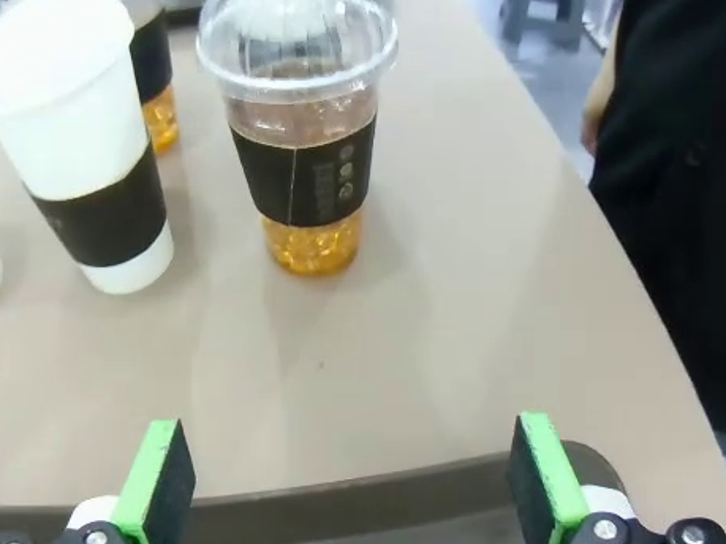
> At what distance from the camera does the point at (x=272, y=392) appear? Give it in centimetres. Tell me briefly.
The point at (x=272, y=392) appears at a camera distance of 29.4 cm.
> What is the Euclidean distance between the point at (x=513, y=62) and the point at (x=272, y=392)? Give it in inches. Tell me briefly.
Measured point to point, the point at (x=513, y=62) and the point at (x=272, y=392) are 84.5 in apart.
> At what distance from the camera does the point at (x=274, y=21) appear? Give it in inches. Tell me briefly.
In camera coordinates, the point at (x=274, y=21) has a depth of 8.4 in.
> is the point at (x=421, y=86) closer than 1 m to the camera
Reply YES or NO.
YES
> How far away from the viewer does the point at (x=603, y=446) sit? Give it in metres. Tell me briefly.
The camera sees the point at (x=603, y=446) at a depth of 0.271 m.
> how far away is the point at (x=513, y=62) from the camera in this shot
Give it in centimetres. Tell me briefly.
The distance between the lens and the point at (x=513, y=62) is 213.2 cm.
